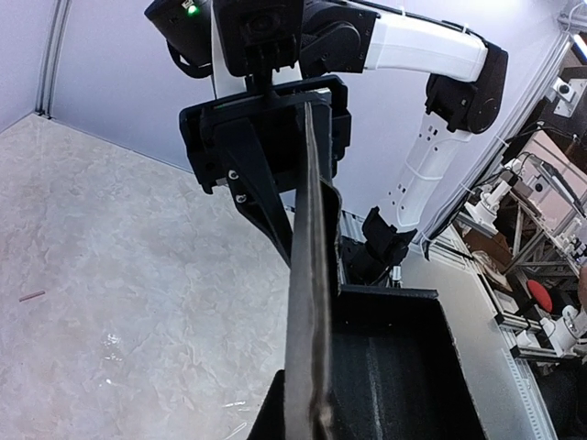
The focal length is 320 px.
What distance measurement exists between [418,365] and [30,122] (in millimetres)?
751

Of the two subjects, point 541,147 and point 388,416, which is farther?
point 541,147

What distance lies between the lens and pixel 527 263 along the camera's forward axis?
308.3 cm

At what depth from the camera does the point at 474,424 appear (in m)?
0.116

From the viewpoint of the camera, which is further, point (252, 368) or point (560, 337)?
point (560, 337)

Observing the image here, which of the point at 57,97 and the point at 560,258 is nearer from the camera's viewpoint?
the point at 57,97

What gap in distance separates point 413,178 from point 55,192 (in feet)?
1.817

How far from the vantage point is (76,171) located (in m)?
0.467

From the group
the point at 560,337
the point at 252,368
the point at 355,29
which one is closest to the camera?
the point at 355,29

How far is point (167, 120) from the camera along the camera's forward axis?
62.8cm

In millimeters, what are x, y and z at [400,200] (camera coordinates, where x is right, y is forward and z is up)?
(164, 486, 32)

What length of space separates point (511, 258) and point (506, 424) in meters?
3.472

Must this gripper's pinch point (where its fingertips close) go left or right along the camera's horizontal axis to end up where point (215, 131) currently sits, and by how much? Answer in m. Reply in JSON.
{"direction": "left", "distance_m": 0.042}

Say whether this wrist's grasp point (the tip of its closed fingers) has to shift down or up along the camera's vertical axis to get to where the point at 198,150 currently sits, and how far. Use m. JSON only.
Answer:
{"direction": "up", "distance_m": 0.091}

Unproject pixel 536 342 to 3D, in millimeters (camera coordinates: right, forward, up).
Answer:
(750, 761, -377)

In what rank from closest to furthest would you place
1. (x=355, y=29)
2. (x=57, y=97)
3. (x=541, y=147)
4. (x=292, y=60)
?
(x=292, y=60) → (x=355, y=29) → (x=57, y=97) → (x=541, y=147)

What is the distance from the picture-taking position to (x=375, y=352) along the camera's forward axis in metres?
0.175

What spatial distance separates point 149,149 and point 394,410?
0.694m

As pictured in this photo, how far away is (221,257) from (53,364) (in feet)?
0.973

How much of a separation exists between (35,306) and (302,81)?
367 millimetres

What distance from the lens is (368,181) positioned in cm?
75.3

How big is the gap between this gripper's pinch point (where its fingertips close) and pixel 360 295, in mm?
96

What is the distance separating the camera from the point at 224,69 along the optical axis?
0.535ft

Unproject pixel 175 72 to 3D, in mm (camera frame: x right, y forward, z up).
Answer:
(-236, 570, 294)

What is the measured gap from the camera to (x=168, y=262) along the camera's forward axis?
43.4cm

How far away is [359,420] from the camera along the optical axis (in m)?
0.140

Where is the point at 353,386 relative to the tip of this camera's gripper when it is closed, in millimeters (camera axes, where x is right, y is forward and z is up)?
(30, 62, -38)
